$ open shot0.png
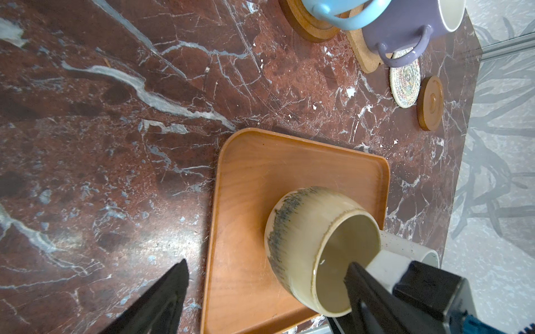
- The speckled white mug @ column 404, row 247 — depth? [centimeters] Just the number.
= 24.1
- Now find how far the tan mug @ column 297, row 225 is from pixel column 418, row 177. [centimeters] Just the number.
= 42.1
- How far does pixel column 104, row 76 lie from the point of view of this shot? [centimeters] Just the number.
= 13.8
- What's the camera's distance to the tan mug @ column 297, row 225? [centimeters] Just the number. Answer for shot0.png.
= 15.8
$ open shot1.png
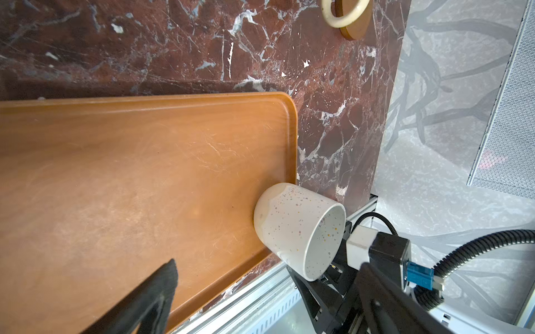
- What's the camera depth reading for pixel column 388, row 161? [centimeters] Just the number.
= 63.3
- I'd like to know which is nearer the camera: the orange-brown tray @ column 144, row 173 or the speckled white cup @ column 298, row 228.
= orange-brown tray
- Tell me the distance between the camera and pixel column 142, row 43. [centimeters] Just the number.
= 14.4
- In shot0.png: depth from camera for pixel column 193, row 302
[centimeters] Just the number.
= 18.6
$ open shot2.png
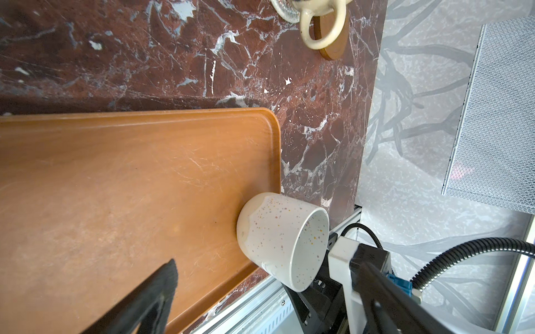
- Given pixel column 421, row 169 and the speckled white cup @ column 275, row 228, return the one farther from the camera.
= pixel column 421, row 169
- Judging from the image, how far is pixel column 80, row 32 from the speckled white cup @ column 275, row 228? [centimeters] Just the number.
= 21.5
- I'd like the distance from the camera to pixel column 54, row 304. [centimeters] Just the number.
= 13.9
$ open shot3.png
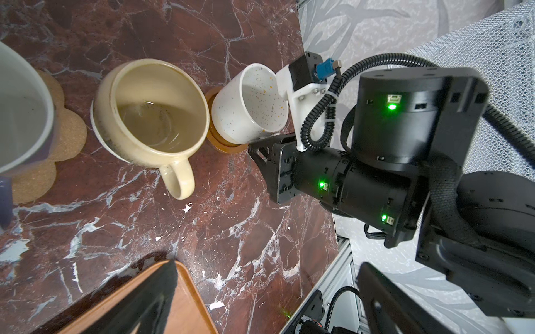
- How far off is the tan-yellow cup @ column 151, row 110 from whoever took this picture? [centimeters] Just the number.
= 24.5
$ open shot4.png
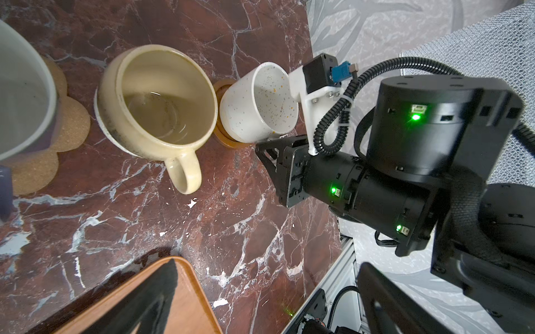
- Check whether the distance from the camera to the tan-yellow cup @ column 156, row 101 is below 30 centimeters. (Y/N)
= Y
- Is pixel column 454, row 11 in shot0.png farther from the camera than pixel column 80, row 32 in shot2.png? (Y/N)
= Y
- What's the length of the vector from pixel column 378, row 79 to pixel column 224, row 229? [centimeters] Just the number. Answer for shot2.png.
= 66.2
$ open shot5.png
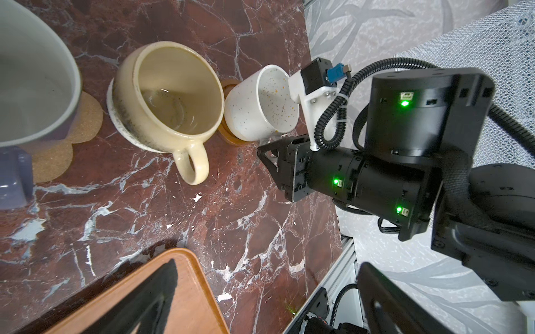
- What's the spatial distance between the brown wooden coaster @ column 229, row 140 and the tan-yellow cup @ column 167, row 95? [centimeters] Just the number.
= 10.4
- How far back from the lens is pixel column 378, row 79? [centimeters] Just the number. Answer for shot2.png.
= 61.7
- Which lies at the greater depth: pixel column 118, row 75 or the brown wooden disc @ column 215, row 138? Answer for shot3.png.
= brown wooden disc @ column 215, row 138
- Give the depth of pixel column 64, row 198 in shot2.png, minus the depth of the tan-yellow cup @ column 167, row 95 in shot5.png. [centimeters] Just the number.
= -11.5
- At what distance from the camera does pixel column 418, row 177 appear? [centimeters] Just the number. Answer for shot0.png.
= 42.9
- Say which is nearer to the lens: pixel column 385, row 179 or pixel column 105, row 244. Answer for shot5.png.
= pixel column 385, row 179
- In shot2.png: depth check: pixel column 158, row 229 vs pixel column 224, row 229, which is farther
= pixel column 224, row 229
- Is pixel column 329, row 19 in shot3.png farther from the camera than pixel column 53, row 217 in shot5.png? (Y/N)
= Y
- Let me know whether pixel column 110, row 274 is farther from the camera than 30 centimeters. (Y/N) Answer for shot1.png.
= N
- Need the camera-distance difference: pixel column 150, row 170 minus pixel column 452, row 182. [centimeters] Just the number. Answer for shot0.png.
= -39.3
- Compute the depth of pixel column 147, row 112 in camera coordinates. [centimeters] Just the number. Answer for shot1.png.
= 15.4
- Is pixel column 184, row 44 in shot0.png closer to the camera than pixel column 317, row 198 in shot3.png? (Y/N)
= Y
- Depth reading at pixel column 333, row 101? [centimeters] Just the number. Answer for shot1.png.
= 34.2
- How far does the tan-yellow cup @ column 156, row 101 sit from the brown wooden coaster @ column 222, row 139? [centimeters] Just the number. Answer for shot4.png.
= 9.9
